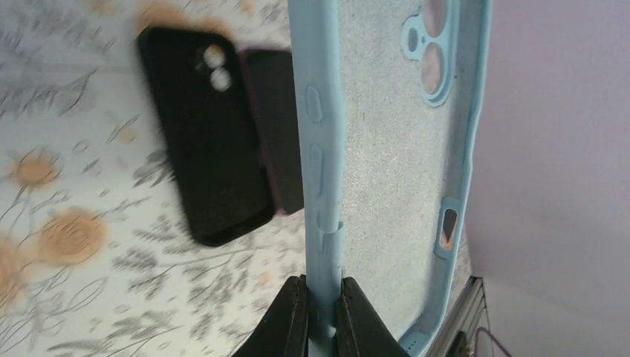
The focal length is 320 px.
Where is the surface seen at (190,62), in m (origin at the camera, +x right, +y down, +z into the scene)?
(-0.089, -0.081, 0.225)

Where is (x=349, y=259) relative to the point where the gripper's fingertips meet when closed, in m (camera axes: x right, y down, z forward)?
(0.009, -0.007, 0.011)

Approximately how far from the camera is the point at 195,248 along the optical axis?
0.221m

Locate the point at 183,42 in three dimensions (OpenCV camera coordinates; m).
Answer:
(-0.092, -0.094, 0.222)

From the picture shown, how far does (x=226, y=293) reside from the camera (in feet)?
0.776

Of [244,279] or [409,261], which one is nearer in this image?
[409,261]

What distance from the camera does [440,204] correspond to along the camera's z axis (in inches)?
5.53

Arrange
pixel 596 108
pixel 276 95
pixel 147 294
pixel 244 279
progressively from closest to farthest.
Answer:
1. pixel 147 294
2. pixel 244 279
3. pixel 276 95
4. pixel 596 108

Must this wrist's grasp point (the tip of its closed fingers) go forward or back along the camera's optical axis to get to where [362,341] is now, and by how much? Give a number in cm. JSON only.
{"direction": "back", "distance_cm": 3.8}

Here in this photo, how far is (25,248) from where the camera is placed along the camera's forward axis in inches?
5.97

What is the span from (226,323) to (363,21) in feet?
0.730

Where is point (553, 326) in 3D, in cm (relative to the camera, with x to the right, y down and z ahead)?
(54.1, 34.1, 72.7)

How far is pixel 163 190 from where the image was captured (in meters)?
0.206

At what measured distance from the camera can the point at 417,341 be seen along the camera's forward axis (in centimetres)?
14.0

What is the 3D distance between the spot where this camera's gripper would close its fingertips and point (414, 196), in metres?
0.055

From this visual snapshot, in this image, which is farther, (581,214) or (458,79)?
(581,214)

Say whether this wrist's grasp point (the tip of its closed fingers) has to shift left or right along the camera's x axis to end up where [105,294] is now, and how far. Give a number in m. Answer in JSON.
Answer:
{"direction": "left", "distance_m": 0.118}

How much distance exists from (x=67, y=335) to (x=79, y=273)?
0.031 meters

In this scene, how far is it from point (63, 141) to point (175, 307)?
118 mm

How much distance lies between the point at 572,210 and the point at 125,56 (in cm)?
81.4

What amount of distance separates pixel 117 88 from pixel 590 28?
0.785 m

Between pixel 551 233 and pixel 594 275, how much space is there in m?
0.110

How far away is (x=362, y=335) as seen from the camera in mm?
59

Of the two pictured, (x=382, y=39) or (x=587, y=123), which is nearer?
(x=382, y=39)

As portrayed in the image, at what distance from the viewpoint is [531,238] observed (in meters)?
0.718

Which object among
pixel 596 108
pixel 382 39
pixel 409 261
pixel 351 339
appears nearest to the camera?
pixel 351 339

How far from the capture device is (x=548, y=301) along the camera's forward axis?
722 mm
